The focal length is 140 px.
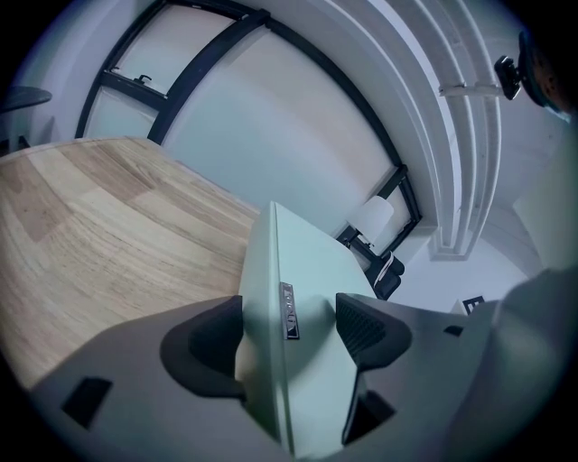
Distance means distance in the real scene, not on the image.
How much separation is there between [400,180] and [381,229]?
37.36 inches

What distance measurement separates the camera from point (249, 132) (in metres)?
0.691

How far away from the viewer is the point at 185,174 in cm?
35.3

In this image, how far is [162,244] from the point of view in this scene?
0.513ft

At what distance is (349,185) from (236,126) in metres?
0.912

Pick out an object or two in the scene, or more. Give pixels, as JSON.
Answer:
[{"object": "small dark label strip", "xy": [288, 311]}]

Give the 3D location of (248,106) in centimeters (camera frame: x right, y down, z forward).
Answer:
(-23.7, -72.7, 61.5)

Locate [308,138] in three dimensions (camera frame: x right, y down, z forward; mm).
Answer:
(123, -601, 780)

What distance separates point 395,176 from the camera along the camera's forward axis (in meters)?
0.995

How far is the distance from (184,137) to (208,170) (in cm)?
25.6

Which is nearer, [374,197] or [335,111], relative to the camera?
[374,197]

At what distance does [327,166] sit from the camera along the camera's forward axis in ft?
2.960

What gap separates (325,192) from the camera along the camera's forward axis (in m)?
1.001

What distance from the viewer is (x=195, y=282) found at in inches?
6.15

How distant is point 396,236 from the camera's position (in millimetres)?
1473

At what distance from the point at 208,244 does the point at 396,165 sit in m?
1.496

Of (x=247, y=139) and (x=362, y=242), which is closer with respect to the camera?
(x=247, y=139)

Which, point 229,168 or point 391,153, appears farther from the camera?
point 391,153
